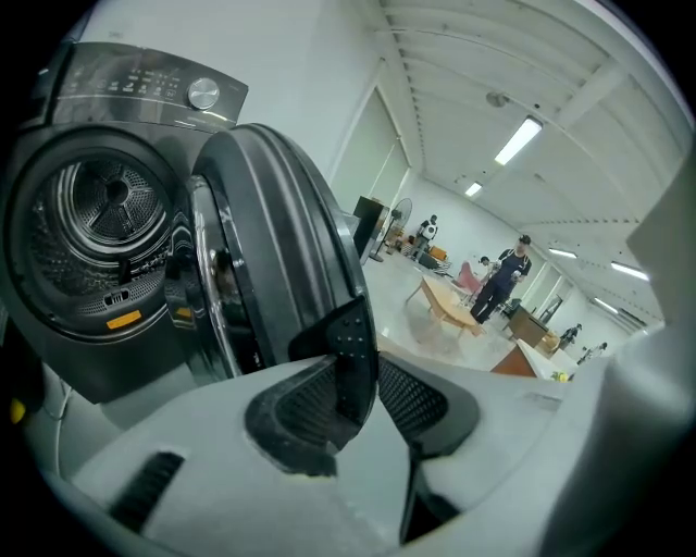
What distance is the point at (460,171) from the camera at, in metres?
3.35 metres
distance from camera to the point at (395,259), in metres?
4.29 metres
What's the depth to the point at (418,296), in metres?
2.73 metres
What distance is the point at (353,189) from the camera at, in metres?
2.57 metres
